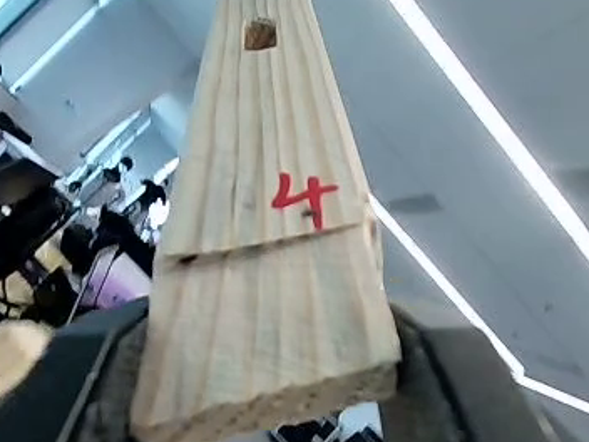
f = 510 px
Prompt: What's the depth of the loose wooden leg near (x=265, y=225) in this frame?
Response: 4.2 in

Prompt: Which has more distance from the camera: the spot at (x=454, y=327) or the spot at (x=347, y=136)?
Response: the spot at (x=347, y=136)

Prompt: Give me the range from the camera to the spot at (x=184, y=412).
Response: 3.0 in

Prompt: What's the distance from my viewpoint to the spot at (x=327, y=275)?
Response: 3.6 in

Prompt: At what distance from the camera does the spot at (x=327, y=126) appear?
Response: 5.2 in

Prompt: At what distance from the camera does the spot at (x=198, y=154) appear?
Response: 5.2 in

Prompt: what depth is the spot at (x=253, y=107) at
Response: 5.7 in

